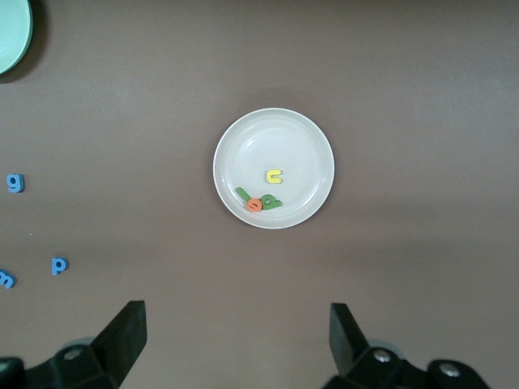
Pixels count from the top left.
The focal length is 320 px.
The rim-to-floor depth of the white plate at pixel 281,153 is 2.1 centimetres.
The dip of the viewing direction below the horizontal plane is 80 deg.
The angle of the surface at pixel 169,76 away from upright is 90 deg.
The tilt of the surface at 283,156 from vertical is 89 deg.
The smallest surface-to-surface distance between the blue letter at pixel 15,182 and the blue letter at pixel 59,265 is 13.0 centimetres.
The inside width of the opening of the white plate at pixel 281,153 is 18.8 centimetres.
